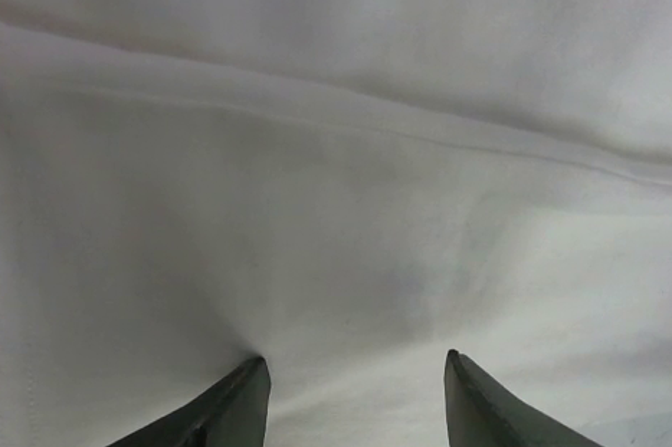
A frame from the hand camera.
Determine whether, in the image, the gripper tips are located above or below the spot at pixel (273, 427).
above
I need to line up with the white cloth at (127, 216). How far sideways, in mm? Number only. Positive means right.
-44
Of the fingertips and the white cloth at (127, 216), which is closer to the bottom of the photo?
the fingertips
